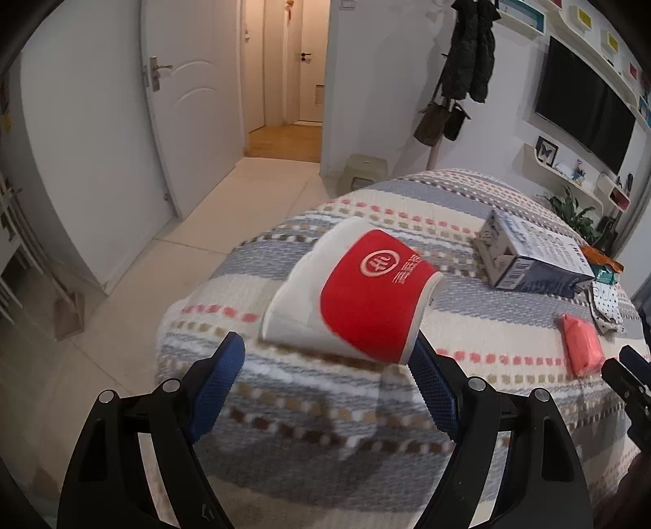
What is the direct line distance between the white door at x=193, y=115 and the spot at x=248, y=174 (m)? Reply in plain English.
They're about 0.70 m apart.

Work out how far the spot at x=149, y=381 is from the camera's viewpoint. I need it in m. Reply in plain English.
Roughly 0.74 m.

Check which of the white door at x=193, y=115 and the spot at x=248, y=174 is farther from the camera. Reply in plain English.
The spot at x=248, y=174 is the more distant one.

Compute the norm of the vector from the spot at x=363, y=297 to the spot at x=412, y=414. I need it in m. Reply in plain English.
They're about 0.07 m apart.

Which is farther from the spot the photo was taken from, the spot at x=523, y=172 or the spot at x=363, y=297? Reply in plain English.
That would be the spot at x=523, y=172.

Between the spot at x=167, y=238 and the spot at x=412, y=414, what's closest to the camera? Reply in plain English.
Pretty sure it's the spot at x=412, y=414.

